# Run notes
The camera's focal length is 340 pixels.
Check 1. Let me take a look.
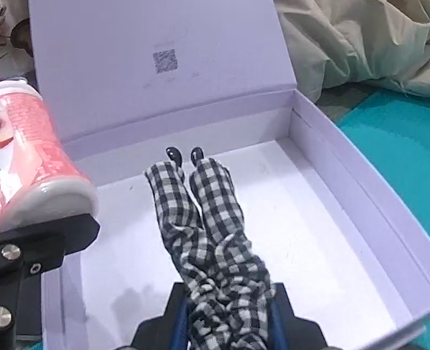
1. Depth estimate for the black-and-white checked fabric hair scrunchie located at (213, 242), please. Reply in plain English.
It's 11.9cm away.
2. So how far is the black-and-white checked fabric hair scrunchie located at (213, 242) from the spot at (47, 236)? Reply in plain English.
Straight line: 6.6cm.
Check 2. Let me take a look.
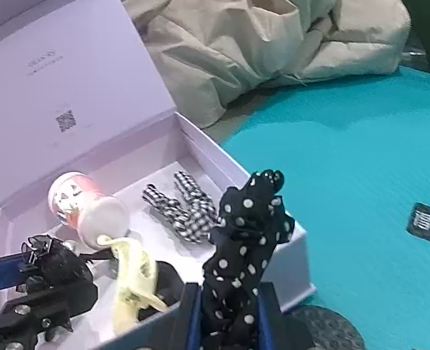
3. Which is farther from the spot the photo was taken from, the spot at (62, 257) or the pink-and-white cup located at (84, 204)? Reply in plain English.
The pink-and-white cup located at (84, 204), it's more distant.
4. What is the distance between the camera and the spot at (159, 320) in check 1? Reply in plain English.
The camera is 8.8cm from the spot at (159, 320) in check 1.
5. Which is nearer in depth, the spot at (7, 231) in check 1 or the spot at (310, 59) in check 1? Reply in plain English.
The spot at (7, 231) in check 1 is closest.
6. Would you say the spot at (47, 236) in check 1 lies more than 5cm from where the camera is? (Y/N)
Y
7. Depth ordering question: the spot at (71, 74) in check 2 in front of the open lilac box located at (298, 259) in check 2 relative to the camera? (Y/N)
N
